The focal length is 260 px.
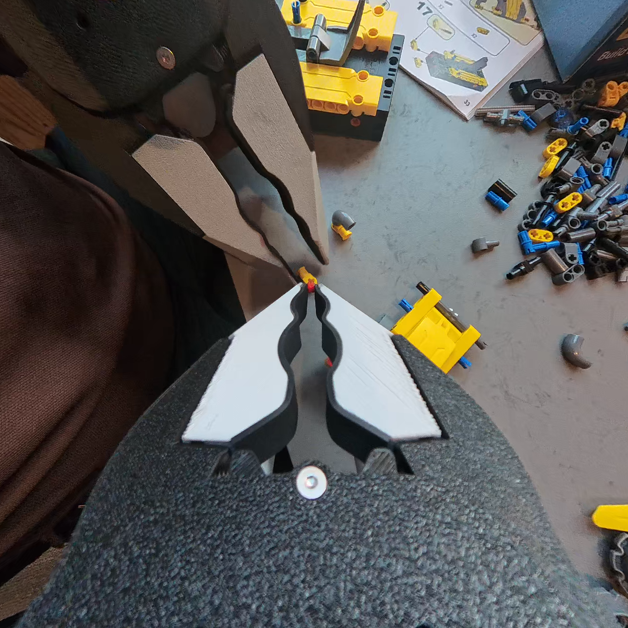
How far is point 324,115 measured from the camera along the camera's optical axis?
17.5 cm

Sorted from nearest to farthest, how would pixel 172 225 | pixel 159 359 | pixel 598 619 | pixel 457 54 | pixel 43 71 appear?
pixel 598 619 → pixel 43 71 → pixel 457 54 → pixel 159 359 → pixel 172 225

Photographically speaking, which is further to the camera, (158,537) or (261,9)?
(261,9)

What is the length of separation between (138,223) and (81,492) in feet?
0.865

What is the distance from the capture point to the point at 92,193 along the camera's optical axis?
0.245 metres

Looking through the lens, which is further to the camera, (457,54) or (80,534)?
(457,54)

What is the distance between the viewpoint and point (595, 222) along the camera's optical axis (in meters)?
0.169

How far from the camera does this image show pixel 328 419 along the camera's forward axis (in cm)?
7.9

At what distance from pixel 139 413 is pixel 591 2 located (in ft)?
1.463

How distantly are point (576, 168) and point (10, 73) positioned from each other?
40.2cm

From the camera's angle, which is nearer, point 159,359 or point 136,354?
point 136,354

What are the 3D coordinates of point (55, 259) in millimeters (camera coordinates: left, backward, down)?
(180, -184, -38)

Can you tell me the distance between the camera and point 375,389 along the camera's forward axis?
7.6 centimetres

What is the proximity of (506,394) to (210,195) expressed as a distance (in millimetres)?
203

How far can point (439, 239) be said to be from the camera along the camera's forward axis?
7.05 inches

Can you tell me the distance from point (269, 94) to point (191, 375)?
0.388 feet

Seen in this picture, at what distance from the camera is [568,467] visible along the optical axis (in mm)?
158

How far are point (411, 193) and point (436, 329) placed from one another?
9.8cm

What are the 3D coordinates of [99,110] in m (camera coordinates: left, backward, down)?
(0.077, -0.095, -0.073)

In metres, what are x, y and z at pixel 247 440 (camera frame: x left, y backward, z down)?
(0.016, -0.064, 0.031)

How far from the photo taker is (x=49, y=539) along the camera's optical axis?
0.797 ft

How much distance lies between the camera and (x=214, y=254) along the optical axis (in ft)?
1.052

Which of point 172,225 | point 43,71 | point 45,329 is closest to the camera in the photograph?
point 43,71
